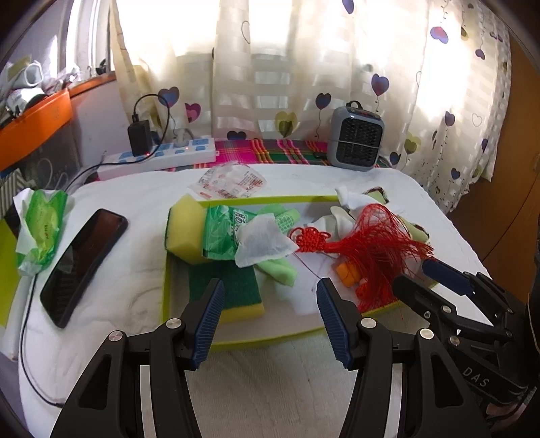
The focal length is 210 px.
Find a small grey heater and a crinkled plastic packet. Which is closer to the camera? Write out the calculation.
Small grey heater: pixel (355, 139), depth: about 36.3 cm
Crinkled plastic packet: pixel (229, 183), depth: about 29.1 cm
Compare the depths: 29.1 < 36.3
Closer to the camera: crinkled plastic packet
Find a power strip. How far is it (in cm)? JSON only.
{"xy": [162, 156], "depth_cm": 33.9}
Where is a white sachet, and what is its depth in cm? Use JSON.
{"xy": [263, 241], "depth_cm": 17.6}
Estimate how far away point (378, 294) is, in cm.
17.3
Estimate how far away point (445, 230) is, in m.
0.298
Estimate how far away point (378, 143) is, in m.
0.365
